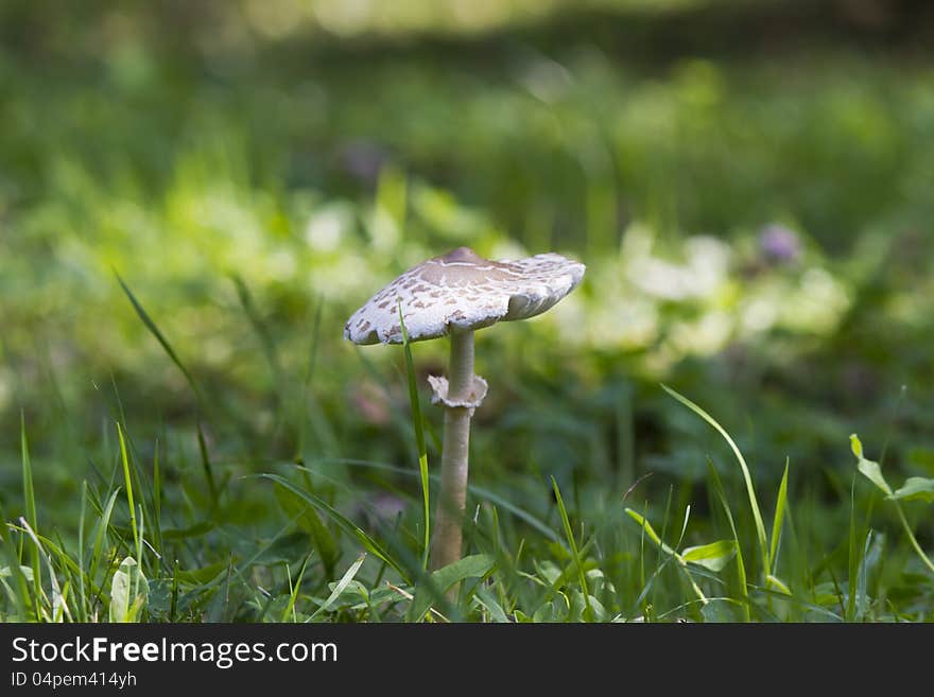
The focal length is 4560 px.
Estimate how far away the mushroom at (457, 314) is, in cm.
157.3
